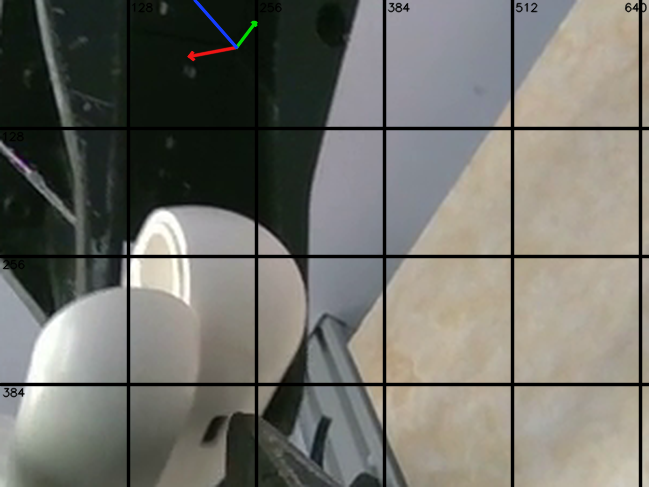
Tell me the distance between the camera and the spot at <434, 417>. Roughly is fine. About 0.58 m
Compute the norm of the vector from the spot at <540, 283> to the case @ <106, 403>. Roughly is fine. About 0.46 m
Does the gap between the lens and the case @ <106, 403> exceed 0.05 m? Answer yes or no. Yes
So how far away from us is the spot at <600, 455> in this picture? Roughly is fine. About 0.45 m
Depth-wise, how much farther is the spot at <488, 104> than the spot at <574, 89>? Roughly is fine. About 0.13 m
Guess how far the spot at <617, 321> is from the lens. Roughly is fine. About 0.49 m
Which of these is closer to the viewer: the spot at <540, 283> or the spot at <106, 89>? The spot at <106, 89>
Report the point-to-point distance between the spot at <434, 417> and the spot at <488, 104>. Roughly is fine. About 0.28 m
